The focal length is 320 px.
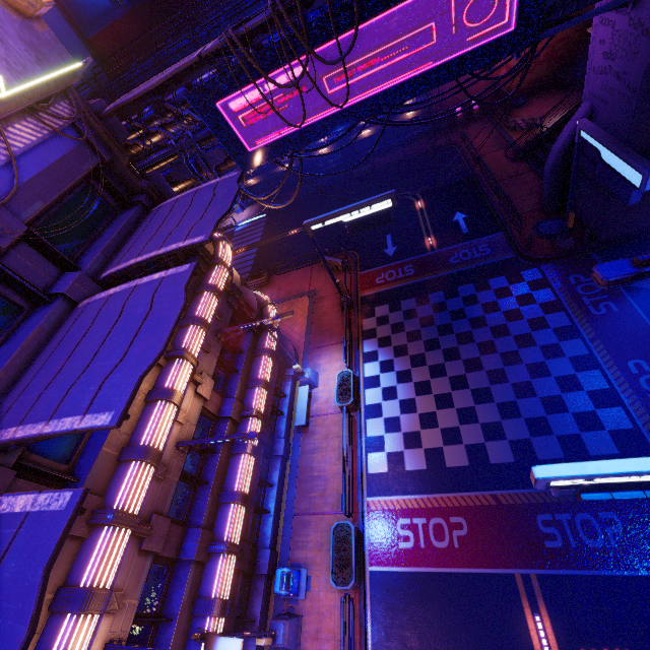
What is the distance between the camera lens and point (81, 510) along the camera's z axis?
14.4 ft

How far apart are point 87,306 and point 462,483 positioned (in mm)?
15151

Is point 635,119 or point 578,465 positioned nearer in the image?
point 578,465

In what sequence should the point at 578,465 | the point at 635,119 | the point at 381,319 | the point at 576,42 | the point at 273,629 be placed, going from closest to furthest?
the point at 578,465 < the point at 273,629 < the point at 635,119 < the point at 381,319 < the point at 576,42

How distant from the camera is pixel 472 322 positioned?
61.8 feet

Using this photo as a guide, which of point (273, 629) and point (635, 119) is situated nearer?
point (273, 629)

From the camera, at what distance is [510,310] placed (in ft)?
60.3

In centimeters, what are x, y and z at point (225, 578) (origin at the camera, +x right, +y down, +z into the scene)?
(-329, 841, 1079)

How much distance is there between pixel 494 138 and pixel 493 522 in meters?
32.0

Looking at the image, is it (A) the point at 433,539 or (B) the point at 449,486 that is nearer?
(A) the point at 433,539

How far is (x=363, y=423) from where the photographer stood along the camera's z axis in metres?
17.5

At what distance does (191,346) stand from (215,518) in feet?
21.2

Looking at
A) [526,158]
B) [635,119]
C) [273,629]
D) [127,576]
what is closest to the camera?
[127,576]

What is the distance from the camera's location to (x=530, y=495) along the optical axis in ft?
42.1

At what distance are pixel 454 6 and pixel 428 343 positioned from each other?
14.7m

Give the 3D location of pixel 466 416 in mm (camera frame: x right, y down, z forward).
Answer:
(6822, 4426, 15648)

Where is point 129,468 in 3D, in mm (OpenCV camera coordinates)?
(-5339, 3924, 8875)

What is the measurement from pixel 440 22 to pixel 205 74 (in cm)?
991

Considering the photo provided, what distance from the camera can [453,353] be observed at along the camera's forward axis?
18.0 metres

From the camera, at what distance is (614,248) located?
18.3m

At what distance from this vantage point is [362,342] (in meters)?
21.1

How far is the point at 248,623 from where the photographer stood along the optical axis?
42.5ft

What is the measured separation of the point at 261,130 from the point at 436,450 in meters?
17.3
